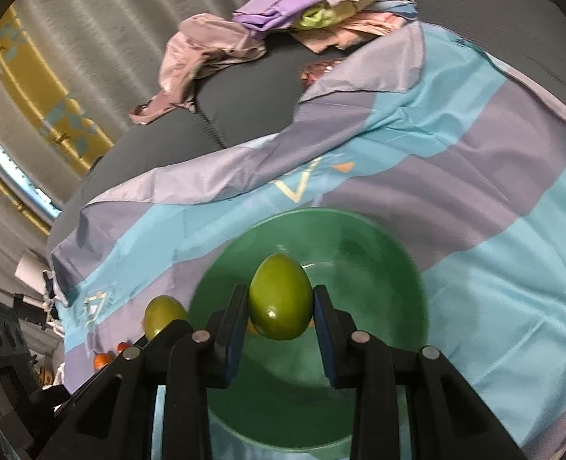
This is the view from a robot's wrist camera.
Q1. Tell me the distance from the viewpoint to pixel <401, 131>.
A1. ~13.7 inches

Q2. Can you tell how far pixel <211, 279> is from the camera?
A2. ~9.0 inches

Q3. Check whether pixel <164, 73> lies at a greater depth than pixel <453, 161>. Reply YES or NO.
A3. YES

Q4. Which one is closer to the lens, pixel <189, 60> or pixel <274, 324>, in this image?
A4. pixel <274, 324>

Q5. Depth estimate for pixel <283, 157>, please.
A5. ~14.7 inches

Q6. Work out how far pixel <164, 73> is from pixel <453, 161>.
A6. ~23.7 inches

